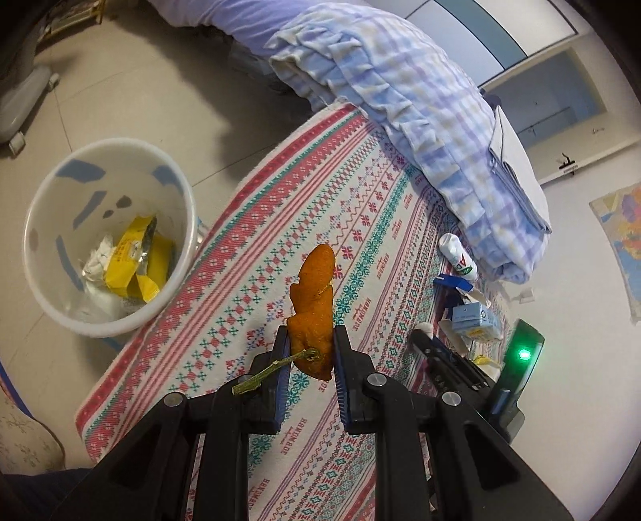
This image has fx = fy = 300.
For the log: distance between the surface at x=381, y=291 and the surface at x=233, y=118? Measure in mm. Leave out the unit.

651

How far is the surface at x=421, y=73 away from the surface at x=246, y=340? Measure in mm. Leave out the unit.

476

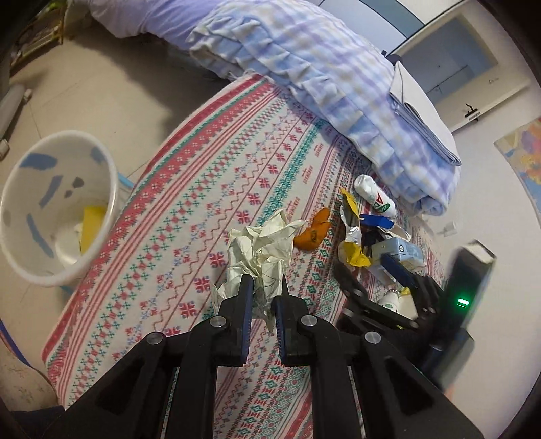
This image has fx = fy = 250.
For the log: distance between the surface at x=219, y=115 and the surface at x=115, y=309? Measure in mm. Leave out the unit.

274

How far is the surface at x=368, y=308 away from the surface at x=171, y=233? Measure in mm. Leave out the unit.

197

